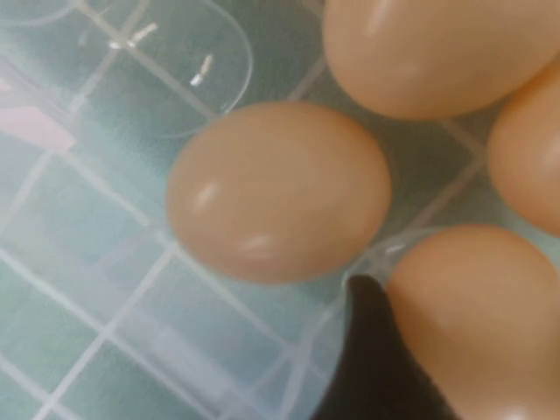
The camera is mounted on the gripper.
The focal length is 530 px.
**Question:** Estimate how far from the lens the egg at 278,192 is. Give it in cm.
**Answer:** About 10.7 cm.

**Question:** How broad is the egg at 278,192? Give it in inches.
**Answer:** About 2.0 in.

